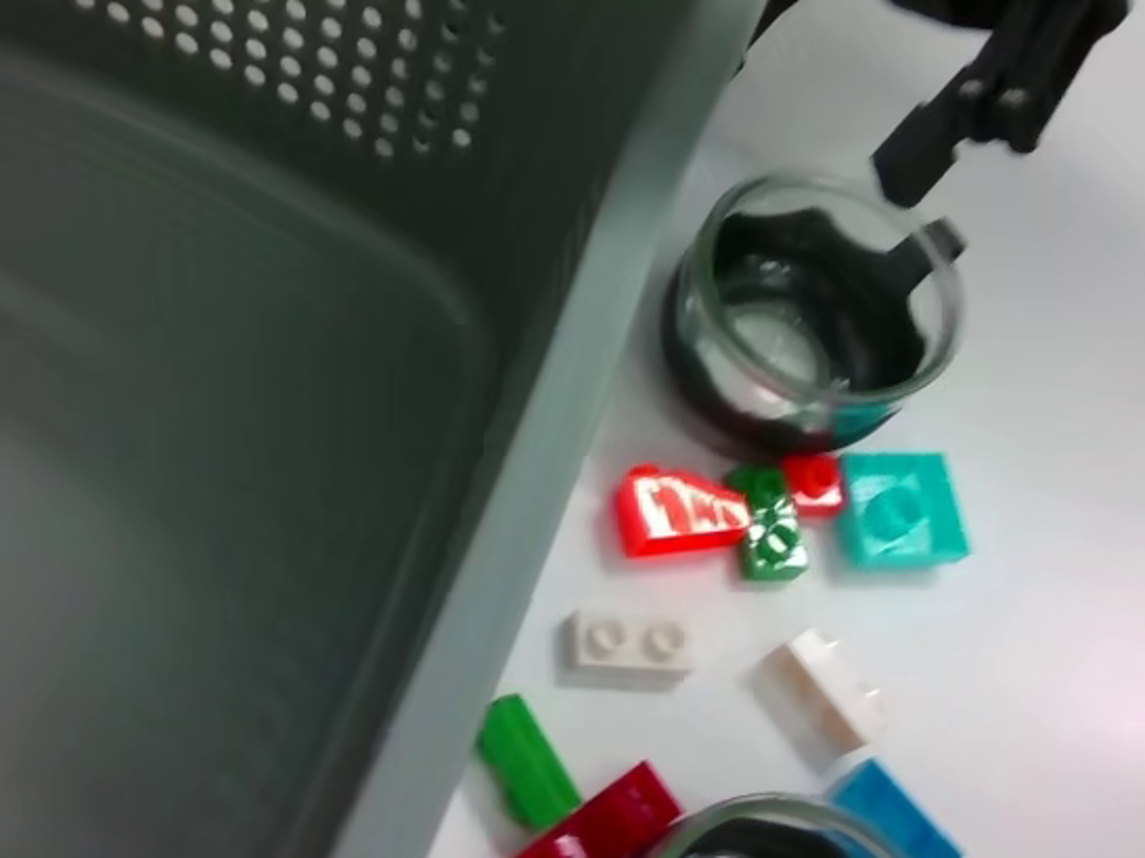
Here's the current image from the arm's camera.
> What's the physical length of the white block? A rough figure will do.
around 3cm
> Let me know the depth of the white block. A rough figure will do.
Close to 33cm.
